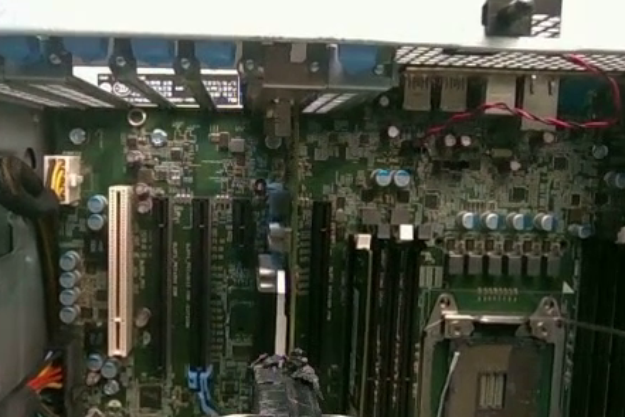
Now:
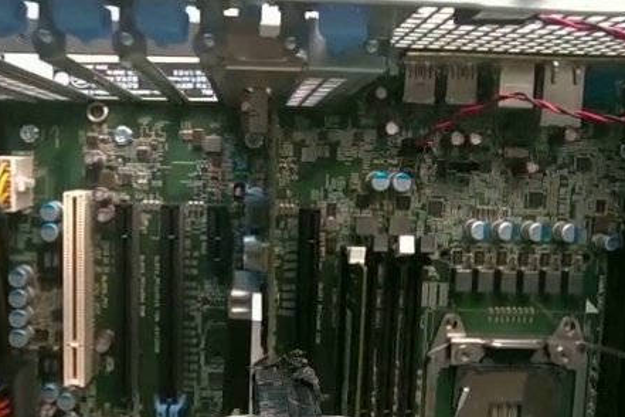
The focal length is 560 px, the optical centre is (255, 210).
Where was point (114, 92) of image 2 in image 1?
[155, 101]
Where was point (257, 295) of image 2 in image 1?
[281, 273]
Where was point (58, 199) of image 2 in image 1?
[103, 193]
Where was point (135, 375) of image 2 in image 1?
[168, 347]
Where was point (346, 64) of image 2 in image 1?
[358, 83]
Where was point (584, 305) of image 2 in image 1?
[561, 286]
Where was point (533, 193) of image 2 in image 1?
[517, 188]
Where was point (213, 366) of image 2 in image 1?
[236, 340]
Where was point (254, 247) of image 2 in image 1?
[278, 232]
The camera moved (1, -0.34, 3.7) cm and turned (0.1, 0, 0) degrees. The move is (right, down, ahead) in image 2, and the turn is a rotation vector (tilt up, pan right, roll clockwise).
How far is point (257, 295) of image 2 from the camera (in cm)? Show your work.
In image 1: (281, 273)
Lens distortion: small
Without the rotation = (281, 273) rotated by (-0.1, 0, 0) degrees = (281, 274)
Disparity in x = 281 − 257 = 24 px
Pixels from centre = 281 − 255 = 26 px
Depth = (focal length × move right − pixels from centre × move ahead) / disparity = (560 × 1 − 26 × 3.7) / 24 = (560 − 96.2) / 24 = 463.8 / 24 = 19.3 cm
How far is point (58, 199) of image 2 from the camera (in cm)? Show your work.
In image 1: (103, 193)
Lens distortion: small
Without the rotation = (103, 193) rotated by (-0.1, 0, 0) degrees = (103, 194)
Disparity in x = 103 − 58 = 45 px
Pixels from centre = 103 − 255 = -152 px
Depth = (focal length × move right − pixels from centre × move ahead) / disparity = (560 × 1 − (-152) × 3.7) / 45 = (560 − (-562.4)) / 45 = 1122.4 / 45 = 24.9 cm
